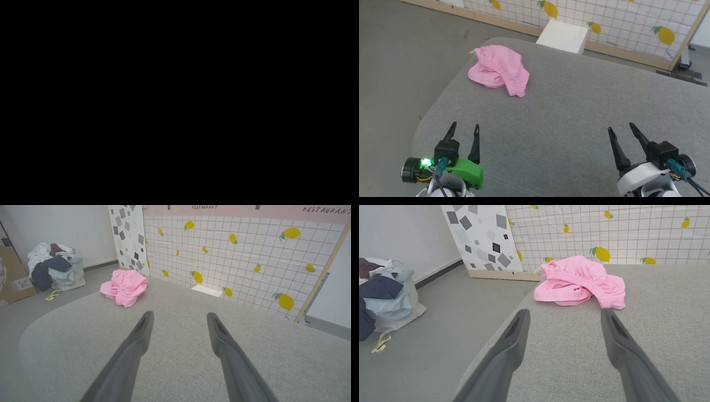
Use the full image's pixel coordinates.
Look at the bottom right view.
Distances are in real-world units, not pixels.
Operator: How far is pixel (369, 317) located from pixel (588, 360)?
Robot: Just about 52.6 inches.
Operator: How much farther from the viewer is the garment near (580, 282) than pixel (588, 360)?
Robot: Roughly 4.6 inches farther from the camera.
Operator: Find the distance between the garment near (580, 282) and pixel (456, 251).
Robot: 75.9 inches
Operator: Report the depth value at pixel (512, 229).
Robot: Its depth is about 47.1 inches.
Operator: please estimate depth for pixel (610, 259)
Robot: 39.7 inches from the camera.
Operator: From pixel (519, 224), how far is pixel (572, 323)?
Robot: Approximately 38.4 inches.
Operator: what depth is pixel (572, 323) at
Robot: Looks like 13.8 inches.
